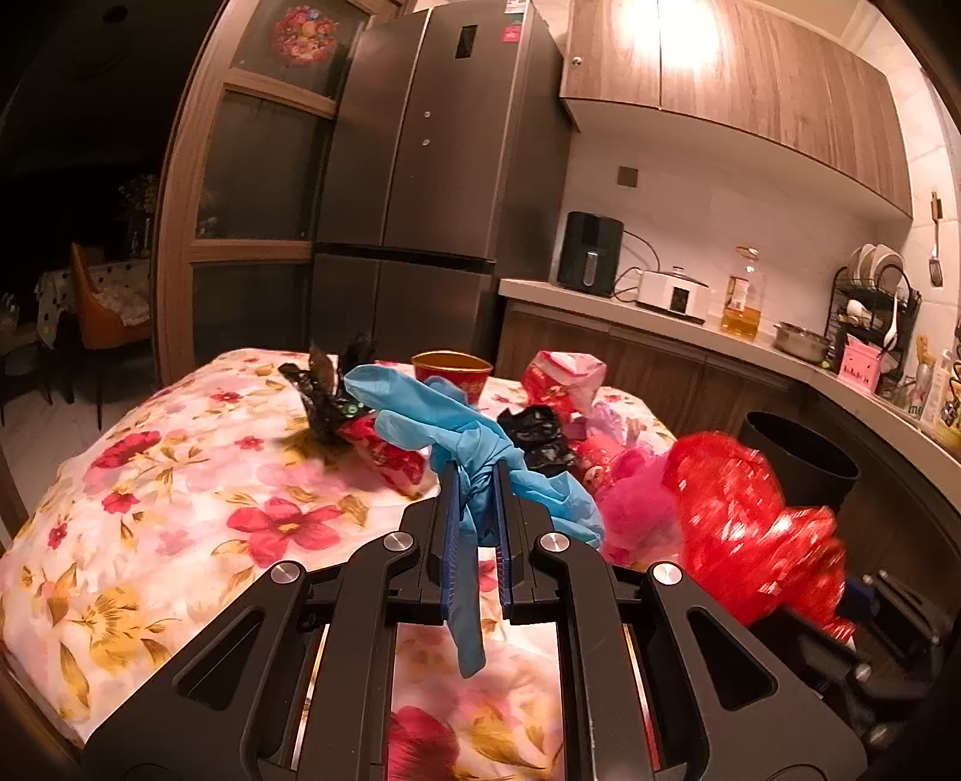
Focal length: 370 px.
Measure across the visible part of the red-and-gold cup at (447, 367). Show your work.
Physical size ≈ 8.3 cm
Endpoints: (416, 354), (485, 385)
Size in pixels = √((485 - 416)² + (385 - 354)²) = 76 px
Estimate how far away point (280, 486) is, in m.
0.254
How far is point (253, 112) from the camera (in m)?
0.799
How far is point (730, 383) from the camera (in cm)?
84.1
